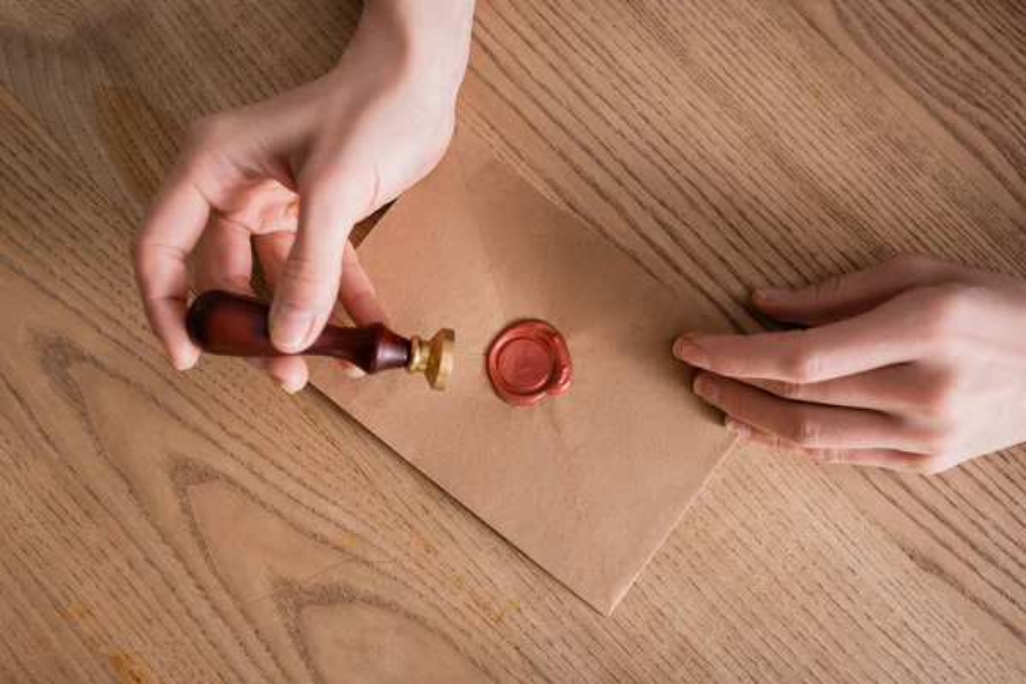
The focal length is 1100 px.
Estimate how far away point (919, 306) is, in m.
0.39
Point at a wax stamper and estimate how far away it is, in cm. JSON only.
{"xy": [339, 342], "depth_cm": 36.3}
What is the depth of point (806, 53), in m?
0.43
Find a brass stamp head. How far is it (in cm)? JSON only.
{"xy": [433, 358], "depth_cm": 36.7}
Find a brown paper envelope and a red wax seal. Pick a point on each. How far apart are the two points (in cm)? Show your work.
Brown paper envelope: pixel (553, 445), depth: about 42.1 cm
Red wax seal: pixel (529, 363), depth: about 42.1 cm
Difference across the image: about 3.3 cm
Depth difference = 42.1 - 42.1 = 0.0 cm
Distance = sqrt(difference across the image^2 + depth difference^2) = sqrt(3.3^2 + 0.0^2) = 3.3 cm
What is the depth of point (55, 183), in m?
0.42
